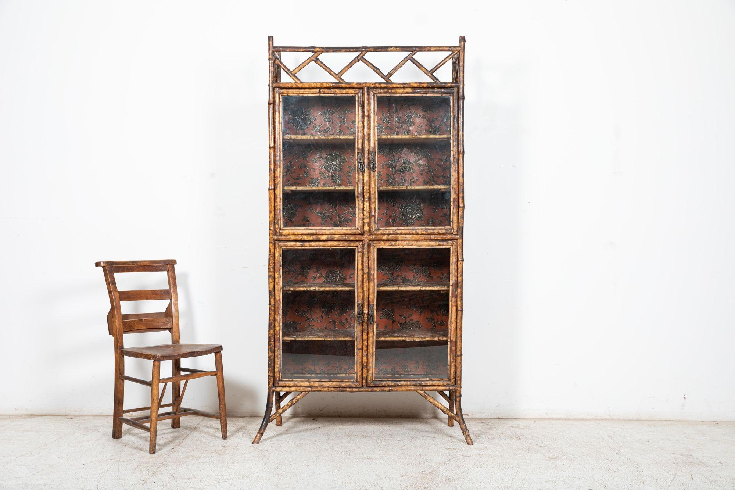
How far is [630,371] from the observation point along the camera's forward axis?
340 cm

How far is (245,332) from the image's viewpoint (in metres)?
3.43

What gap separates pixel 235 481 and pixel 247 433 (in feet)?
2.13

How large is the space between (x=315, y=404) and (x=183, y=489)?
1.17 metres

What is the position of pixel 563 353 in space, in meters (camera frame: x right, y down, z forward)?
(1.22, 0.67, 3.42)

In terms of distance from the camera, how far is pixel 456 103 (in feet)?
9.54

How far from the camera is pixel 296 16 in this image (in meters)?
3.41

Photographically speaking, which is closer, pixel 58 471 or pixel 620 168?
pixel 58 471

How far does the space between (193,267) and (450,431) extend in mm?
1837

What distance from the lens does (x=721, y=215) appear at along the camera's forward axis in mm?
3375

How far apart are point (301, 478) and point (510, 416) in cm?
153

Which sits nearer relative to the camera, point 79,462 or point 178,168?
point 79,462

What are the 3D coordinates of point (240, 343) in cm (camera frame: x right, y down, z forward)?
(-79, 62, 343)

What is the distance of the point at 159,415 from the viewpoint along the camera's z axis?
291 centimetres

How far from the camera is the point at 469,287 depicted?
3422 mm

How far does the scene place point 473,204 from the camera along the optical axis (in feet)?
11.2

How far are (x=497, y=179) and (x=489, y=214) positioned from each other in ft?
0.72

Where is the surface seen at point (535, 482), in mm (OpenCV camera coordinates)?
(738, 1043, 2420)

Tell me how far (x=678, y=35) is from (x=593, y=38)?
52cm

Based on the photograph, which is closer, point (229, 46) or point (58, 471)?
point (58, 471)

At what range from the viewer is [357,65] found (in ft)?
11.1
